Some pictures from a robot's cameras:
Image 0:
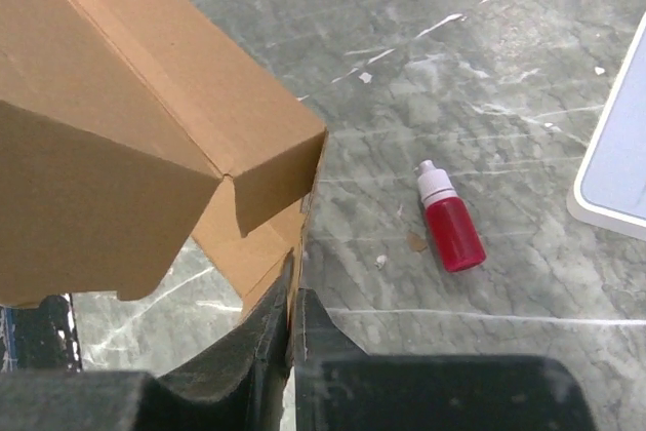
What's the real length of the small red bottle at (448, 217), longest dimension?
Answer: Approx. 2.4 inches.
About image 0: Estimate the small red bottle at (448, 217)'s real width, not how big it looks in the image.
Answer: Approx. 0.8 inches.
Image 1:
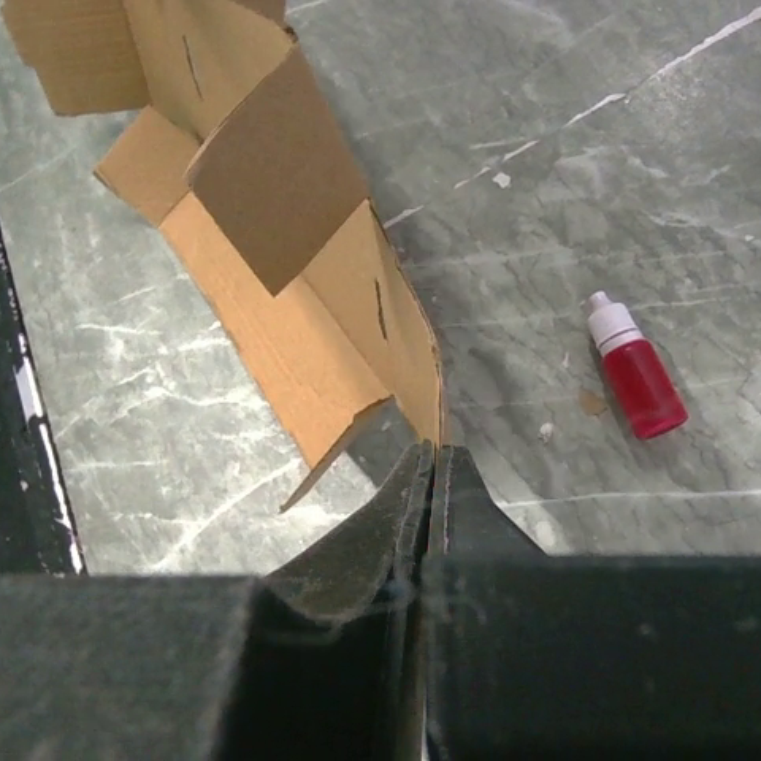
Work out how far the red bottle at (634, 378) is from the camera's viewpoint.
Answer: Approx. 10.0 inches.
